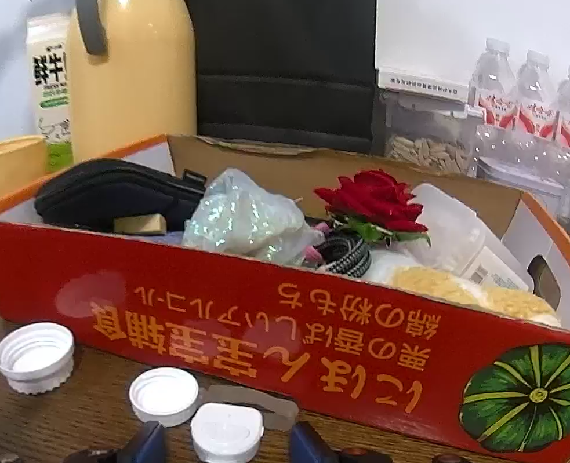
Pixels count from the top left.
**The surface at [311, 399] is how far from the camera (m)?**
Along the camera's viewing axis, the surface at [311, 399] is 0.171 m out.

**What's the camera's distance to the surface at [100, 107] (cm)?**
Looking through the camera, the surface at [100, 107] is about 38.4 cm away.

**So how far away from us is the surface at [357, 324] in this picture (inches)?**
The surface at [357, 324] is at a depth of 5.9 in.

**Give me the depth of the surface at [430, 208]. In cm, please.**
From the lens, the surface at [430, 208] is about 24.3 cm away.

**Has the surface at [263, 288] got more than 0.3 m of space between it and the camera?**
no

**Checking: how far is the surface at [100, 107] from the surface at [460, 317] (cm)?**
Going straight from the surface at [100, 107] to the surface at [460, 317] covers 37.3 cm.

